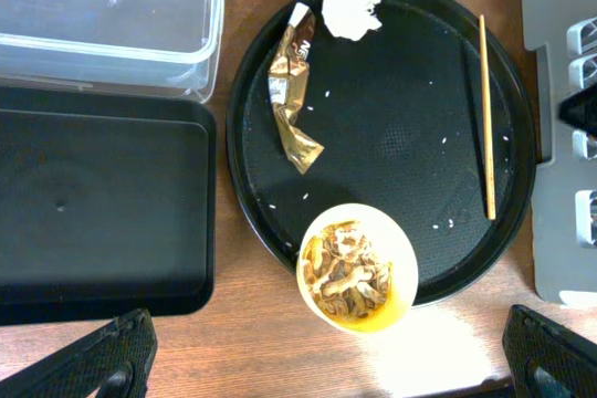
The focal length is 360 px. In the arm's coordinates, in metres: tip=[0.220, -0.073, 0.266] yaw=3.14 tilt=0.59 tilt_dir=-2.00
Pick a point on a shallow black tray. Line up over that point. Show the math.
Shallow black tray: pixel (90, 199)
Where the gripper would land: (258, 252)
Gap right in the picture ≈ -0.153 m
Gap up in the picture ≈ 0.049 m
Picture right, in the arm's axes = (cos(yaw), sin(yaw)) = (cos(3.14), sin(3.14)) = (-1.000, 0.002)
Picture up, in the arm's axes = (-sin(yaw), cos(yaw)) = (-0.002, -1.000)
Move = gap right * picture right + gap up * picture up = -0.153 * (-1.000, 0.002) + 0.049 * (-0.002, -1.000) = (0.153, -0.049) m
New position = tip + move = (0.220, -0.073) + (0.153, -0.049) = (0.373, -0.122) m
Length of the move = sqrt(0.153^2 + (-0.049)^2) = 0.161 m
Lined up already (within 0.02 m)? 0.161 >= 0.02, so no
